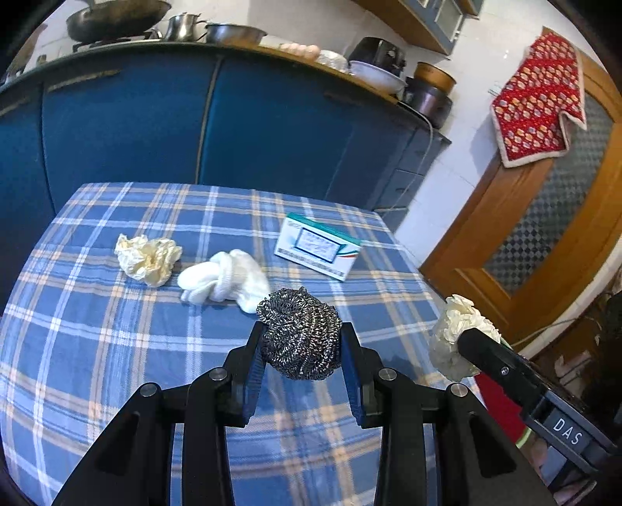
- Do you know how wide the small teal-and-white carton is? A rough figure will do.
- roughly 5 centimetres
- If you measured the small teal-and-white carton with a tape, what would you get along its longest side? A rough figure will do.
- roughly 9 centimetres
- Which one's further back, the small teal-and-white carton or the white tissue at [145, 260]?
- the small teal-and-white carton
